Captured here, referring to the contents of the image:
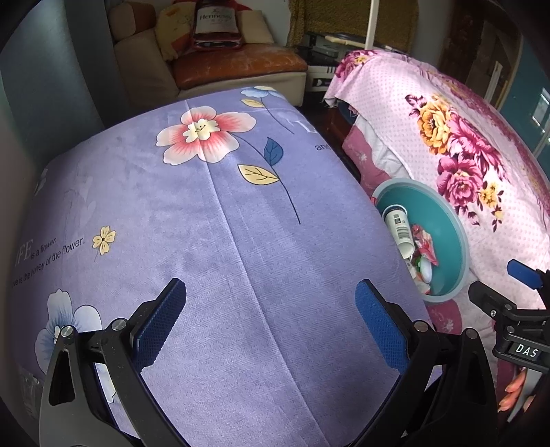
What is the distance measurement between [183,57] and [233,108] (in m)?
0.932

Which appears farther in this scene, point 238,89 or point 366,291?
point 238,89

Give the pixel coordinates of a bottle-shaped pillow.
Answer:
(214,23)

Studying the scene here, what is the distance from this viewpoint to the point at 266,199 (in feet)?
0.774

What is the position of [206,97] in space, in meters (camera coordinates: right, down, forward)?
(-0.131, -0.265, 0.374)

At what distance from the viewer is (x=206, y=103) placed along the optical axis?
358 mm

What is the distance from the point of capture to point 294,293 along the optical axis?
7.23 inches

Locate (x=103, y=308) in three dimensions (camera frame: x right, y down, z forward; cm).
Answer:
(-17.9, 9.2, 16.2)

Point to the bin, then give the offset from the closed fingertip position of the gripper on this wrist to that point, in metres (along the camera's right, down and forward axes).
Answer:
(450, 220), offset (0.366, -0.042, 0.179)

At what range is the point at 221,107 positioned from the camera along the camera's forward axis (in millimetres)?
349

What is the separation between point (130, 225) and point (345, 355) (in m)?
0.271

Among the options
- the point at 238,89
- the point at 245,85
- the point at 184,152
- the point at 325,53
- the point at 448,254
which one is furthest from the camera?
the point at 325,53

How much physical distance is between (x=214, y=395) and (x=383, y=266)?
20.6cm

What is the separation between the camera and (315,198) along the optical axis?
0.240m

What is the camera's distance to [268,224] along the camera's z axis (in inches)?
8.67

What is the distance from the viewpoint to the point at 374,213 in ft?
0.760

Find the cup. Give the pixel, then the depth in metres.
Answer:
(399, 226), 0.341 metres

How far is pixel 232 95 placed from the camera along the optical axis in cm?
37.8

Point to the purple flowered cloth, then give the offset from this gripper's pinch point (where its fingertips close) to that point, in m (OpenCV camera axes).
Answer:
(206, 213), offset (-0.069, -0.046, 0.096)

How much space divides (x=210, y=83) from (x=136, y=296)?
91.3cm

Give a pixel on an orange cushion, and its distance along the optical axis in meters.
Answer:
(237, 65), 0.753 meters

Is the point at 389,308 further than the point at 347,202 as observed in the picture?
No
